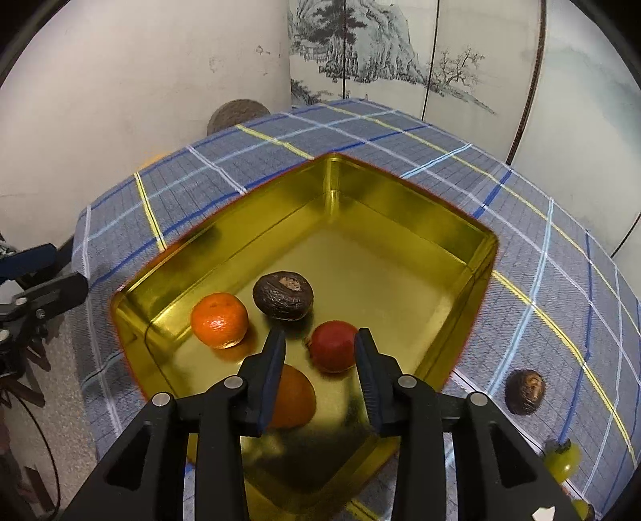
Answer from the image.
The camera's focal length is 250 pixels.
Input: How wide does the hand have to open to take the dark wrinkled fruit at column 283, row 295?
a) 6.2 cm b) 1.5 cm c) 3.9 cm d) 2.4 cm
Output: c) 3.9 cm
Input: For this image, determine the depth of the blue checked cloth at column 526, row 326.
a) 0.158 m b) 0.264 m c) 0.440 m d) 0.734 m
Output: a) 0.158 m
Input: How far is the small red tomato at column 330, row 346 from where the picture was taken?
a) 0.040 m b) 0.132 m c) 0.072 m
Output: b) 0.132 m
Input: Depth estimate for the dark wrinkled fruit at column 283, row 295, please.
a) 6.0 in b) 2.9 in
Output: a) 6.0 in
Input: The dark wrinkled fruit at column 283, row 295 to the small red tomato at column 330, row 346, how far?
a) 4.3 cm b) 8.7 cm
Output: a) 4.3 cm
